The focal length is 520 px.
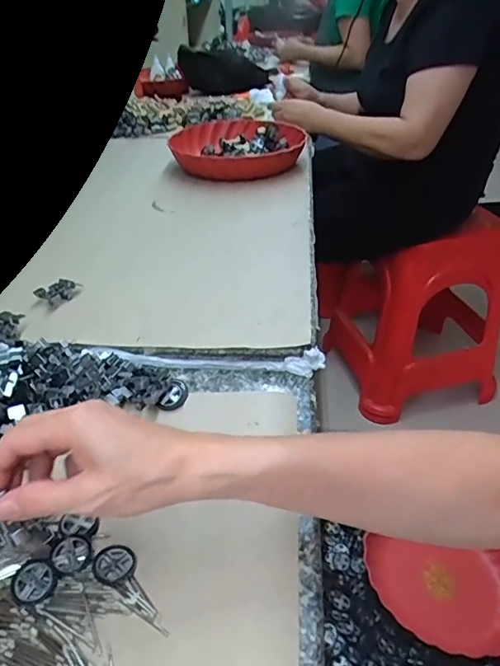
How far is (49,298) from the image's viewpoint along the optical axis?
56.6 centimetres

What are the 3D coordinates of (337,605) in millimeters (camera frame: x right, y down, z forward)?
(124, 384, 729)

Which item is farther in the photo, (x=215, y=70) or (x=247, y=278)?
(x=215, y=70)

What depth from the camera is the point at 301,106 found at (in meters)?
1.03

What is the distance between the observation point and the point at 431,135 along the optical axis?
0.93 m

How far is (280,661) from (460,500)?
5.55 inches

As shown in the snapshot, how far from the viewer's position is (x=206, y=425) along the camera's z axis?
444 mm

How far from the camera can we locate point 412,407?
1359mm

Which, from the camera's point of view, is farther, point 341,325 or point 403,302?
point 341,325

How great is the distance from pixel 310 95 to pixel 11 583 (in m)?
1.13

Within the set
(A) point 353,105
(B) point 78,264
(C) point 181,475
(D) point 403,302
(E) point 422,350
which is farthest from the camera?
(E) point 422,350

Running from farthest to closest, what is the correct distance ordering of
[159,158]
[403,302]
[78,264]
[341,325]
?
[341,325] → [403,302] → [159,158] → [78,264]

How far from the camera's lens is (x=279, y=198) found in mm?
766

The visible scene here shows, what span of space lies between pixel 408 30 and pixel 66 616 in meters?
1.04

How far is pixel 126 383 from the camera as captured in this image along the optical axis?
18.44 inches

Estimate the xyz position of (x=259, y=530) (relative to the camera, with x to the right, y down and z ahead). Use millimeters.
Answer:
(7, 139, 364)

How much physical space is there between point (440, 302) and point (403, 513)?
4.388ft

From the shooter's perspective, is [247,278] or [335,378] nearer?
[247,278]

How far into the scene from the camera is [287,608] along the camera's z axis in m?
0.32

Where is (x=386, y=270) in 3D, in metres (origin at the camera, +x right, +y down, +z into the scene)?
(0.334, -0.153, 1.267)

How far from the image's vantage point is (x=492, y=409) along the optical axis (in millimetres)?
1392

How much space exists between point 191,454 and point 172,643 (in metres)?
0.11

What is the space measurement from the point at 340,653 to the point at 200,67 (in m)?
1.33
